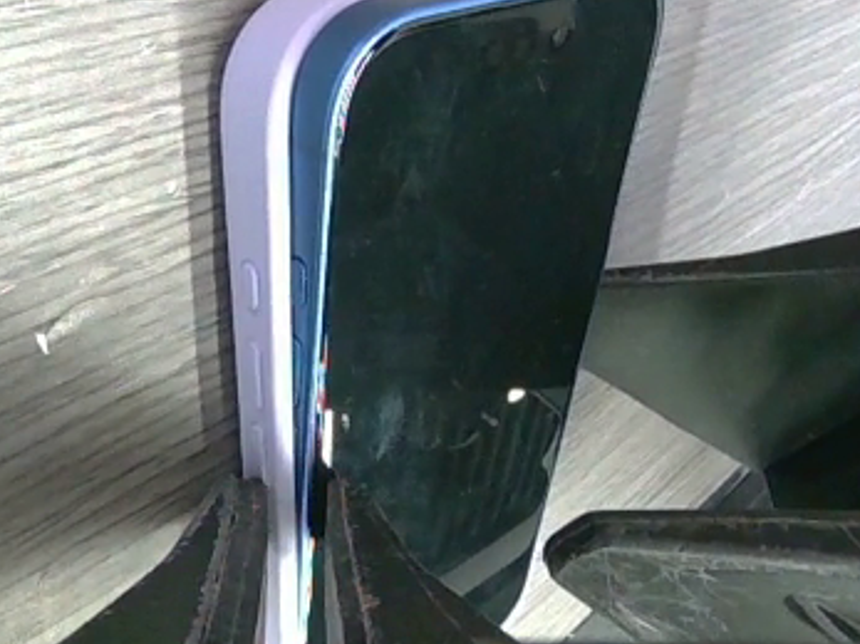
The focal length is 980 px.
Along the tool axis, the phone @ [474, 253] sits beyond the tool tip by 2 cm.
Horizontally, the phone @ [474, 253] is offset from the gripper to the right.
